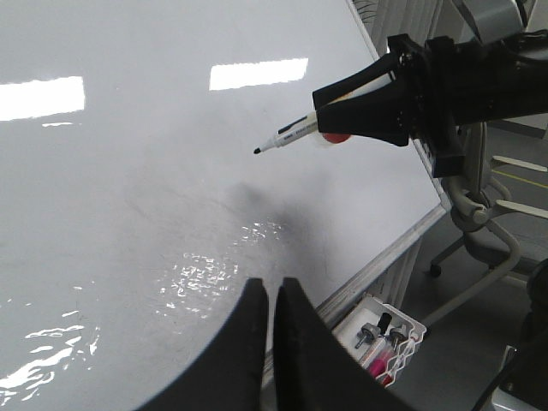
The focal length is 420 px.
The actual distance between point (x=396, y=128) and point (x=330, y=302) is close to 7.7 in.
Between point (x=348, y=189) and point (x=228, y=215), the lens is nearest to point (x=228, y=215).
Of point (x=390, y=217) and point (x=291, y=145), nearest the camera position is point (x=291, y=145).
